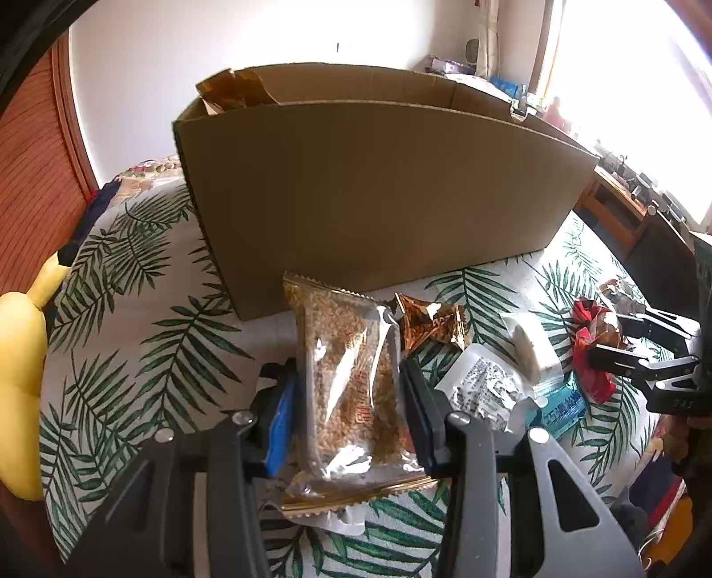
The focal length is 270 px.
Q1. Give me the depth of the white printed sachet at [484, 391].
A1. 0.13 m.

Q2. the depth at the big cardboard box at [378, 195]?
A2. 0.12 m.

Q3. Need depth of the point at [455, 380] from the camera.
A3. 0.13 m.

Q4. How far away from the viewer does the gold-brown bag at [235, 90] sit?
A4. 0.08 m.

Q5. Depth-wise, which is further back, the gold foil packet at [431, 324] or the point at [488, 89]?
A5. The point at [488, 89].

